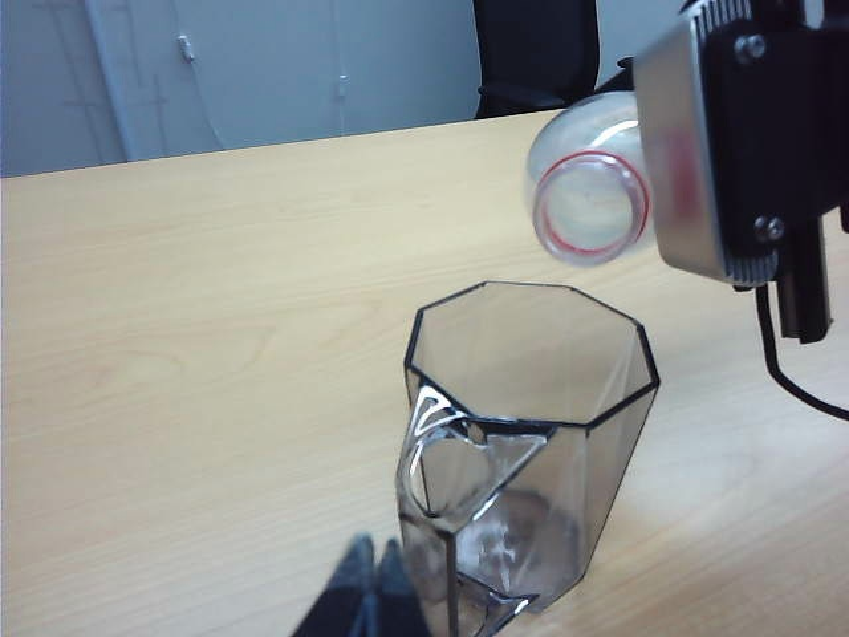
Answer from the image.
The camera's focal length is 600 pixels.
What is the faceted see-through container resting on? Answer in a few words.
The light wooden table.

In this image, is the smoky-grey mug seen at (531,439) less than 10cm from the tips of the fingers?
yes

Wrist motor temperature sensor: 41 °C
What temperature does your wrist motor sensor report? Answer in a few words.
41 °C

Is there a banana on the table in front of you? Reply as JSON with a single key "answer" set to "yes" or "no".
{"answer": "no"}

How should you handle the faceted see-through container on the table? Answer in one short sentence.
Grip it gently and keep it upright, as it may be breakable.

